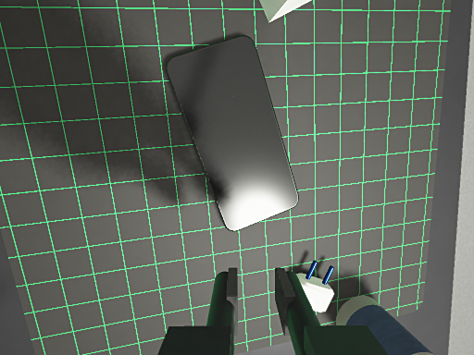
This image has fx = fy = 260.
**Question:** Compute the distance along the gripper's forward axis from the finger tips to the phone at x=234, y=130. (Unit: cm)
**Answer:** 6.4 centimeters

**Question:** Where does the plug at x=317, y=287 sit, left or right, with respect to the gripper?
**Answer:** right

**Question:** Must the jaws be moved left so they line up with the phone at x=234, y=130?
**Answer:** yes

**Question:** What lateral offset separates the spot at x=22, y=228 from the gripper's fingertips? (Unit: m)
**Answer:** left by 0.174 meters

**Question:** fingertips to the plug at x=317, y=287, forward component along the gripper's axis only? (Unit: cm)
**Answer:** 8.0 centimeters

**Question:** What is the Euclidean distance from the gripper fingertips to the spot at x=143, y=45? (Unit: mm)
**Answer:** 180 millimeters

